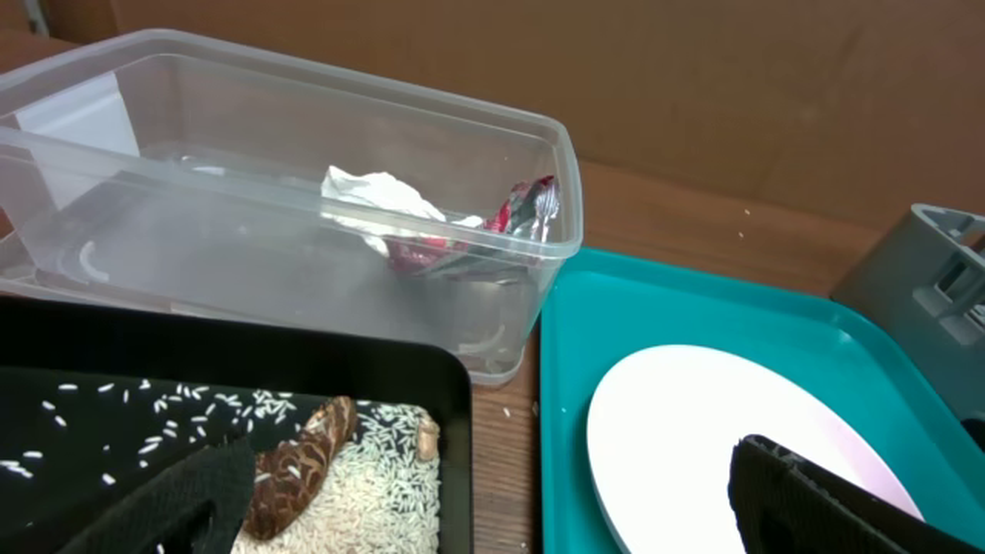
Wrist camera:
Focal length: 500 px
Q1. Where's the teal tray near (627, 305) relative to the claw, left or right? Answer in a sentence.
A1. The teal tray near (627, 305) lies to the gripper's right.

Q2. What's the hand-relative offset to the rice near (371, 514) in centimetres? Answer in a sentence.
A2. The gripper-frame move from the fingertips to the rice near (371, 514) is 5.5 cm to the left, 12.3 cm down and 8.4 cm forward.

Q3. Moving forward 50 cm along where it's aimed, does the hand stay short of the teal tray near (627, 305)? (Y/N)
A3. N

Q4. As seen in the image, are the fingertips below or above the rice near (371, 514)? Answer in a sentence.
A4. The fingertips appear above the rice near (371, 514) in the image.

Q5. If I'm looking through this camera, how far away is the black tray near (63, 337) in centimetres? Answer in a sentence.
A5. Along the camera's viewing axis, the black tray near (63, 337) is 23.9 cm out.

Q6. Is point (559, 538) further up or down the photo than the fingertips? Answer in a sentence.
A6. In the photo, point (559, 538) appears further down.

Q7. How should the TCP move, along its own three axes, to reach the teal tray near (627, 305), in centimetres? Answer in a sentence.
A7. The hand-frame displacement from the fingertips to the teal tray near (627, 305) is 10.5 cm to the right, 12.0 cm down and 27.4 cm forward.

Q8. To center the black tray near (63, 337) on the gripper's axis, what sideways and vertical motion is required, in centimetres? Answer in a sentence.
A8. Aligning the claw with the black tray near (63, 337) in the tool frame takes 20.7 cm to the left and 5.9 cm down.

